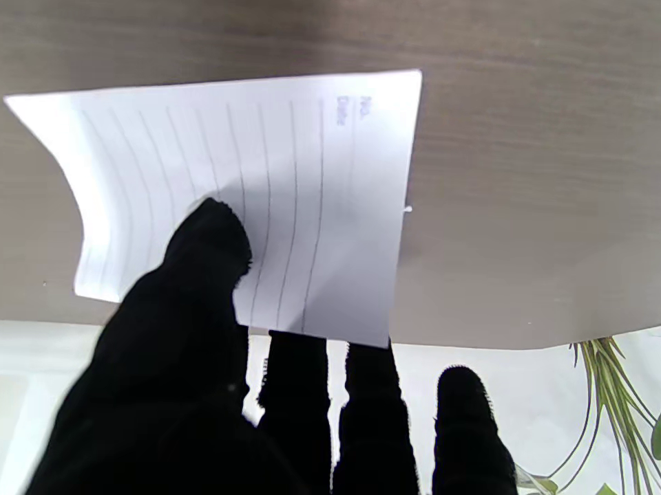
Prompt: Which would the camera see as farther away: the point at x=168, y=38 or the point at x=499, y=154?
Response: The point at x=499, y=154.

Prompt: How far back from the lens is the point at x=554, y=74?
Response: 0.089 metres.

Prompt: Where along the depth axis is the point at x=103, y=157, counting from the camera?
Response: 0.113 metres.

Prompt: How much distance separates the camera from the point at x=569, y=443?
Response: 0.432 metres.

Prompt: How far does the point at x=646, y=27 lie from the point of view of this shot?
Response: 0.078 metres.

Prompt: distance camera the point at x=621, y=329
Response: 0.345 metres.

